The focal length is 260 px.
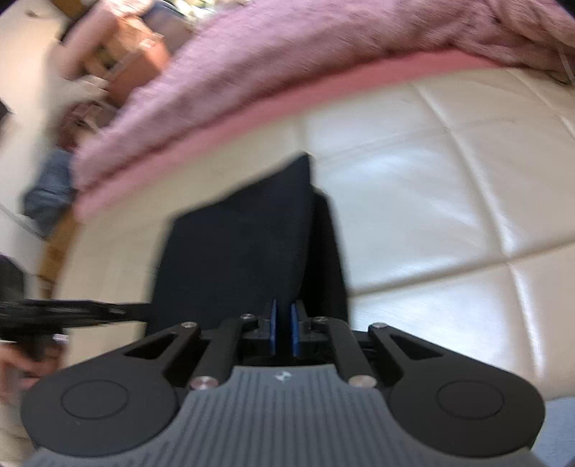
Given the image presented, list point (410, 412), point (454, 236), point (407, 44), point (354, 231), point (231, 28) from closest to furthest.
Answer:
point (410, 412) < point (454, 236) < point (354, 231) < point (407, 44) < point (231, 28)

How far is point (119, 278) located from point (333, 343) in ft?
1.566

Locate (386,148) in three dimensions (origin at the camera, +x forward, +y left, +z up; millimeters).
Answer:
(289, -122, 111)

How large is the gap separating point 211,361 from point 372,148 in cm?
30.3

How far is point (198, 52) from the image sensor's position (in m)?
0.948

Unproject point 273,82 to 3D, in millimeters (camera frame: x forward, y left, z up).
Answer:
(429, 19, 289)

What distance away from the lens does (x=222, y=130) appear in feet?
1.603

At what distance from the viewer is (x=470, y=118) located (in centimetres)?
24.9

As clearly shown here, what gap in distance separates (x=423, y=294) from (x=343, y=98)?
33.0cm

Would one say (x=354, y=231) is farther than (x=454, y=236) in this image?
Yes

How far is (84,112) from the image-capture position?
127.0cm

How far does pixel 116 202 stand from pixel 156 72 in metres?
1.521

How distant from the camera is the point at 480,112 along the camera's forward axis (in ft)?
0.805

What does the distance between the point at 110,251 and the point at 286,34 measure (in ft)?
1.911

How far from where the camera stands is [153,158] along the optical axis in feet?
1.884

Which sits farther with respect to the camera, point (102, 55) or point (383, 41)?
point (102, 55)

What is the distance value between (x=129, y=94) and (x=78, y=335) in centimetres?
195.2

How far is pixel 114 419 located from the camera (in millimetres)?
38

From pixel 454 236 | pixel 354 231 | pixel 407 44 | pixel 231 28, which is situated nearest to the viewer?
pixel 454 236

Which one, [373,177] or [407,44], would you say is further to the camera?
[407,44]

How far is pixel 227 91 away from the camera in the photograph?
1.498ft

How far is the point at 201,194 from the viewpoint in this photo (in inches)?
16.46

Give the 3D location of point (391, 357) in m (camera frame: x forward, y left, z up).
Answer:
(0.066, -0.030, -0.033)
